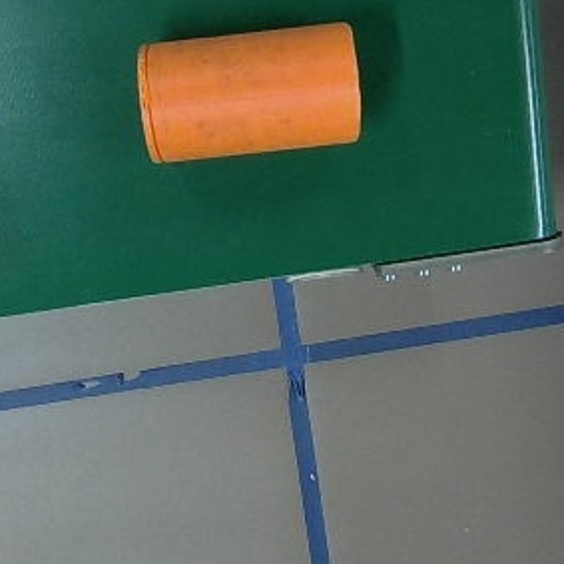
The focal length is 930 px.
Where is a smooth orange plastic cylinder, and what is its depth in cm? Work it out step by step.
Location: (266, 92)
Edges: (142, 105), (358, 81)
Apparent span = √((358 - 142)² + (105 - 81)²) = 217 px
True span ≈ 8.1 cm
Depth = focal length · true span / apparent span = 930 · 8.1 / 217 = 34.7 cm
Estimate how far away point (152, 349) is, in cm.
47.3
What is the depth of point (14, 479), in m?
0.489
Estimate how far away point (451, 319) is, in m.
0.472
